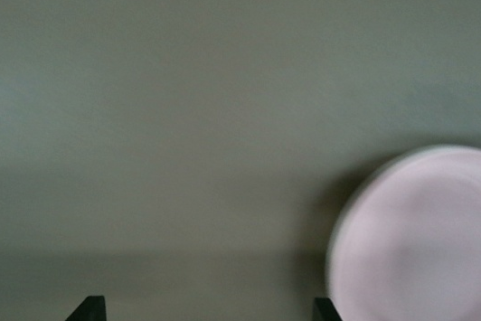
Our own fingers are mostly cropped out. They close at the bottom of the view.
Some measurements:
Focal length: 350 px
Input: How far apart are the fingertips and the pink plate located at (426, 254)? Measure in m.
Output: 0.218 meters.
